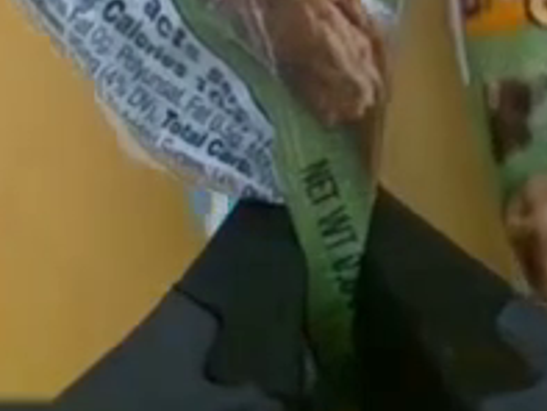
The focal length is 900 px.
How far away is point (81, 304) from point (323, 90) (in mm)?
85

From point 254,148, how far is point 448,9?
0.254ft

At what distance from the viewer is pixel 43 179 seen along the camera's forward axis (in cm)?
15.8

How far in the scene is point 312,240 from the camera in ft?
0.298

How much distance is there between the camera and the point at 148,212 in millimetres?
160

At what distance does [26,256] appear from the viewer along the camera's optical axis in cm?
15.9

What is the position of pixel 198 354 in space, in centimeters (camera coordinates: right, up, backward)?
(-0.6, -1.1, -6.7)

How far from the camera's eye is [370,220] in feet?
0.314

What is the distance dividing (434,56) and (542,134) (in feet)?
0.096

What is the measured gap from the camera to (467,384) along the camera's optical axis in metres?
0.065

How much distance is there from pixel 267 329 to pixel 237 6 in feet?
0.107

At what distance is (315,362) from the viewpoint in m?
0.091

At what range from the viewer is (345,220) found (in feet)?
0.300

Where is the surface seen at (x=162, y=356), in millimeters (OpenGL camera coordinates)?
(-8, -11, -67)

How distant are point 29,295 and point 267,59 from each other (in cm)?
8.9

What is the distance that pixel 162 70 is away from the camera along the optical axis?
0.091 meters

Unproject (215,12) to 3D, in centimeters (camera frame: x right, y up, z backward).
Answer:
(-0.6, 1.9, -8.6)
